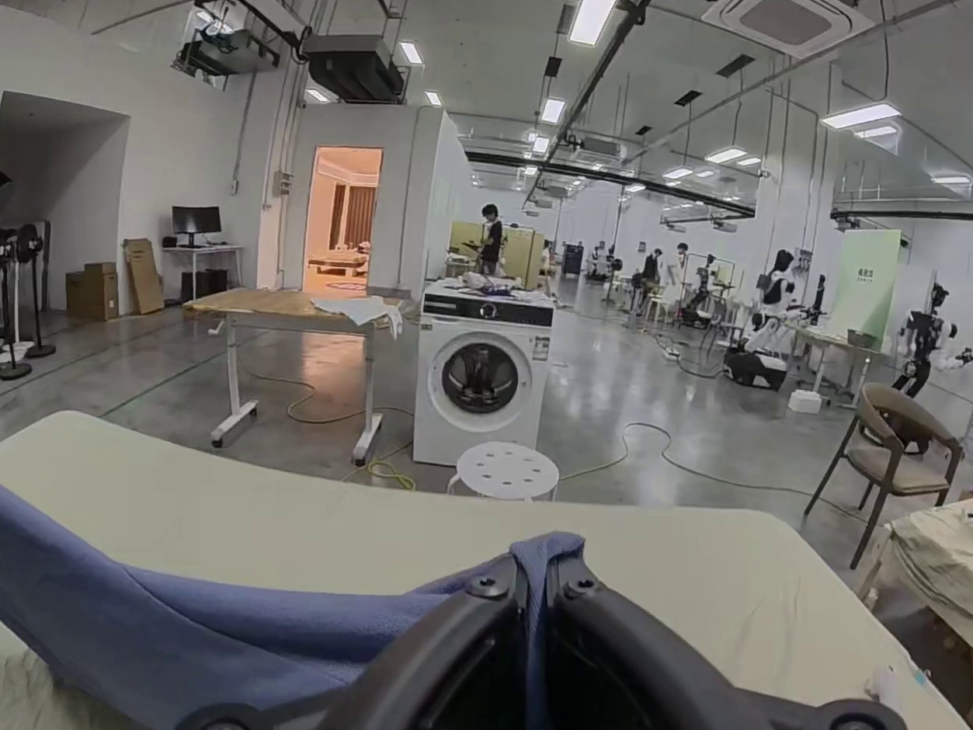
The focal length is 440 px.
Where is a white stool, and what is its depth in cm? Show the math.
Pixel: (509, 472)
Opposite edges: (456, 463), (559, 480)
Span in the image = sqrt((559 - 456)^2 + (480 - 463)^2) = 104 px
Physical span: about 31.5 cm
Depth = focal length * physical span / span in the image = 440 * 31.5 / 104 = 133.3 cm
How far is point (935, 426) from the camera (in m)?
1.677
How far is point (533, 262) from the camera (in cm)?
766.3
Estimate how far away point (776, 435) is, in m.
3.215
